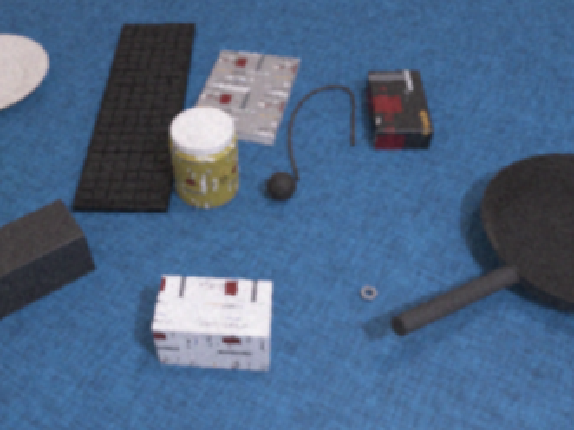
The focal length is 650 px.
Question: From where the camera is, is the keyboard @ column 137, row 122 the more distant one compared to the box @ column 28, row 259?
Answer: Yes

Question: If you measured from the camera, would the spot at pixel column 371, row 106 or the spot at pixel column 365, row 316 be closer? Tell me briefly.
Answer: The spot at pixel column 365, row 316, I think.

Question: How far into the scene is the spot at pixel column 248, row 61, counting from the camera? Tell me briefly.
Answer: Approximately 41.5 inches.

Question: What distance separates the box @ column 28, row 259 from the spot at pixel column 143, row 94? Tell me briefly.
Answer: About 14.9 inches.

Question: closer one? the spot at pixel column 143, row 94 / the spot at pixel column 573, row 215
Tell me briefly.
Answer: That's the spot at pixel column 573, row 215.

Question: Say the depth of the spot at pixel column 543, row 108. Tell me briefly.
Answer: Looks like 39.7 inches.

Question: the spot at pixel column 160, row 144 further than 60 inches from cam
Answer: No

